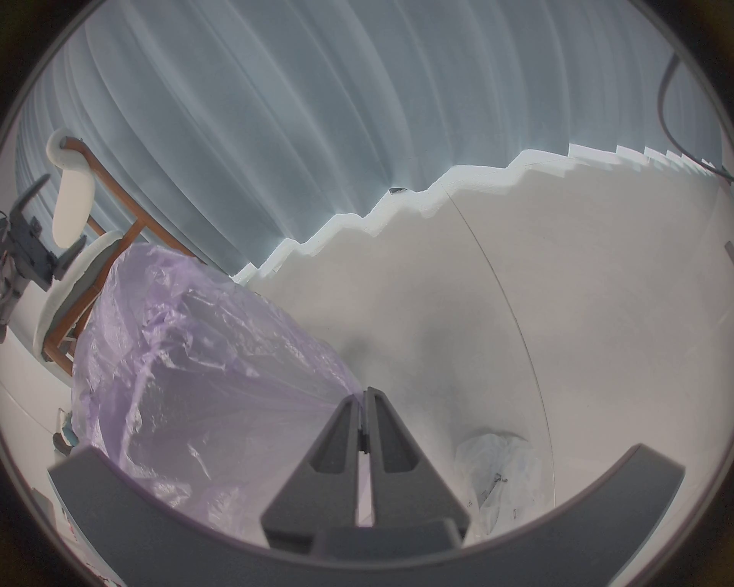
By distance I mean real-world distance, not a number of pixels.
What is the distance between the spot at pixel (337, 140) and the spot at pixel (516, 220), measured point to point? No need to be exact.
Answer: ~39 centimetres
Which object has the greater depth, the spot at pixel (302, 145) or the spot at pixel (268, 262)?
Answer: the spot at pixel (268, 262)
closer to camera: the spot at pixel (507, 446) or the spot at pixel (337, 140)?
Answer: the spot at pixel (507, 446)
